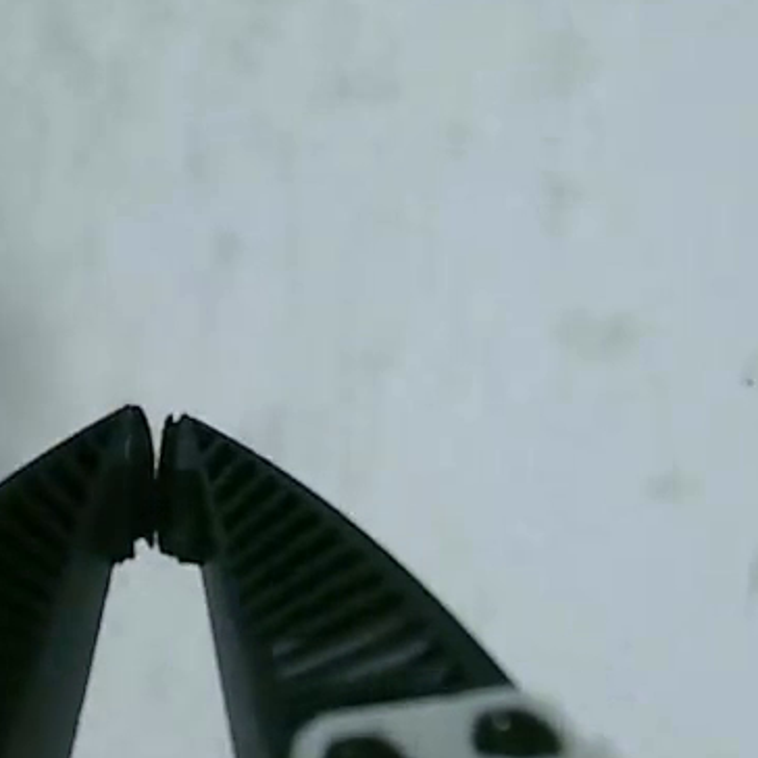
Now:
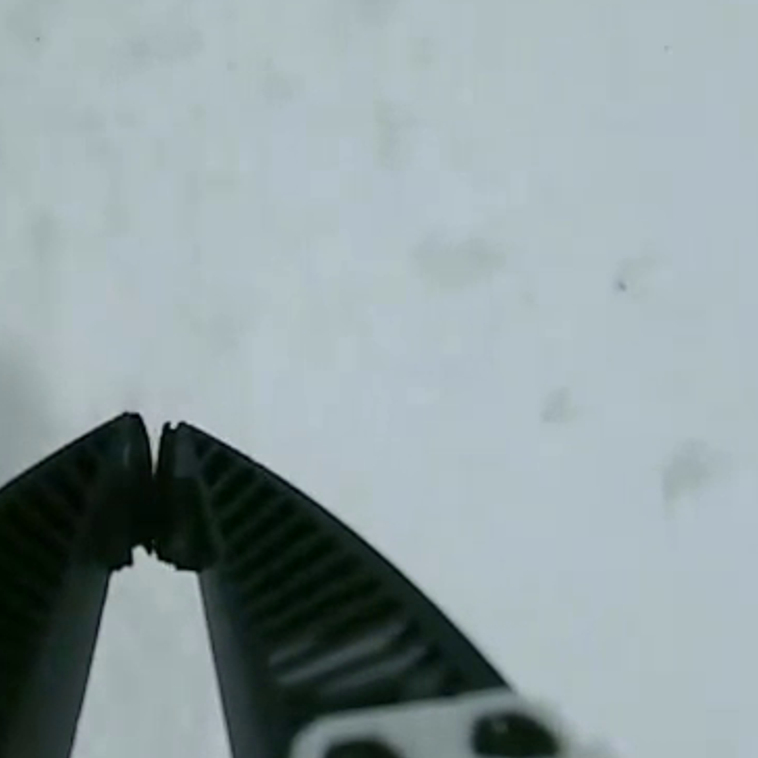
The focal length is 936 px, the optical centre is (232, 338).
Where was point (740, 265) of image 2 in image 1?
out of view
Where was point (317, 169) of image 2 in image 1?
[450, 228]
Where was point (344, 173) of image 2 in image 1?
[475, 235]
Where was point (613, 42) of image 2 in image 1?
[754, 146]
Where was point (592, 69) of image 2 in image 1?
[729, 170]
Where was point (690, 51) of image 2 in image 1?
out of view
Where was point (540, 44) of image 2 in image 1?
[683, 138]
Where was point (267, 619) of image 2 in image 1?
on the gripper
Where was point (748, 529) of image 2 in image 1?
out of view
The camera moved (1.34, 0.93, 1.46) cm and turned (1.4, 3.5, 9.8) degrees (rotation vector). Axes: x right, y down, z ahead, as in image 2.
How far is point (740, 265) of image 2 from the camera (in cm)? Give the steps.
Same point in image 1: out of view, so can't triangulate
Depth ≈ 22.8 cm
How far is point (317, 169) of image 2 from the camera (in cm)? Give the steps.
Same point in image 1: (450, 228)
Lens distortion: small
With the camera's turn undone = (450, 228) rotated by (-1.4, -3.5, -9.8) degrees = (371, 222)
Parallax in x = 371 − 317 = 54 px
Pixels from centre = 371 − 232 = 139 px
Depth = (focal length × move right − pixels from centre × move ahead) ÷ parallax = (936 × 1.34 − 139 × 1.46) ÷ 54 = (1254.24 − 202.94) ÷ 54 = 1051.3 ÷ 54 = 19.5 cm
